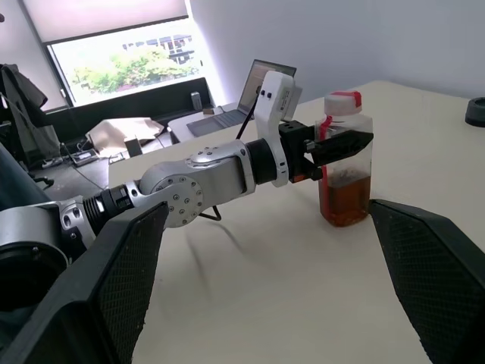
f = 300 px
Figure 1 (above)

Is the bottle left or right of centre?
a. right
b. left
a.
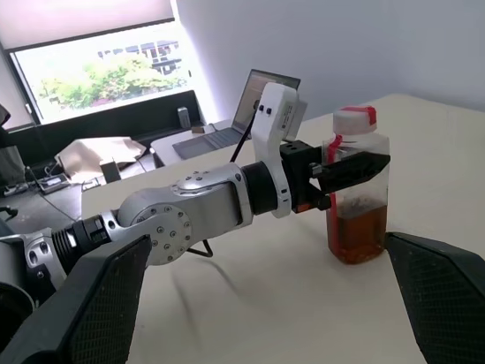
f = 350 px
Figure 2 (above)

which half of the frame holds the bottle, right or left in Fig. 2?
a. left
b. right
b.
